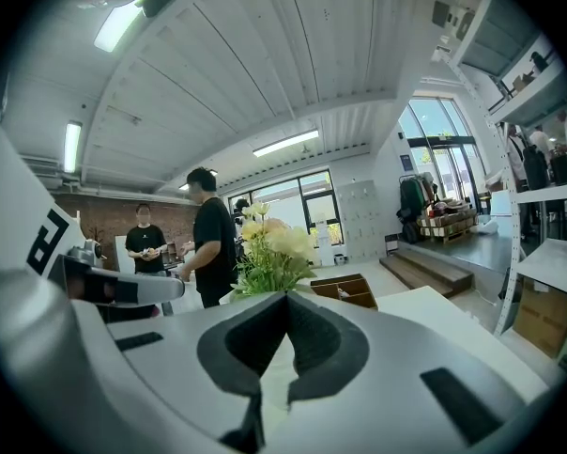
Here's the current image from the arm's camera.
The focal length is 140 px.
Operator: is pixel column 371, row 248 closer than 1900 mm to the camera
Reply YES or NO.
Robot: NO
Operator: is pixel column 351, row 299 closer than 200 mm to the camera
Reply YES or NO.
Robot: NO
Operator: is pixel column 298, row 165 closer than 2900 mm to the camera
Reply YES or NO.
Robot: NO
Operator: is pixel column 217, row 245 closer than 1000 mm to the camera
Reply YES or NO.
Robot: YES
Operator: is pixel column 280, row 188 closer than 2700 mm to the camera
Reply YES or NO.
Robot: NO
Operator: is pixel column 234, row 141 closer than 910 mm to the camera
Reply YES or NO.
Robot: NO
